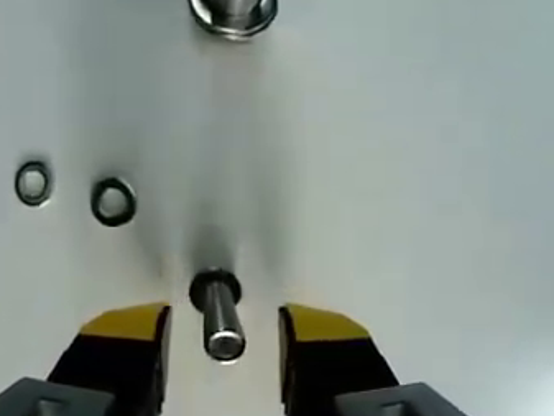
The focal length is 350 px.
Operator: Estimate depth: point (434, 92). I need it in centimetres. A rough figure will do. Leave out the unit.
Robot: 16
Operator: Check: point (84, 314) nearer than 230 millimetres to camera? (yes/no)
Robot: Yes
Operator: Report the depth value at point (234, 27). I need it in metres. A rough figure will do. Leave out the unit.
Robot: 0.12
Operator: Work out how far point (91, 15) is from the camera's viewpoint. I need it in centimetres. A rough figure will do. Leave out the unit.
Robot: 12
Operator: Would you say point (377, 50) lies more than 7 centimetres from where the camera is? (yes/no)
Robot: Yes
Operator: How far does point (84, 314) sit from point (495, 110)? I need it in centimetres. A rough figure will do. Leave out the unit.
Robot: 23
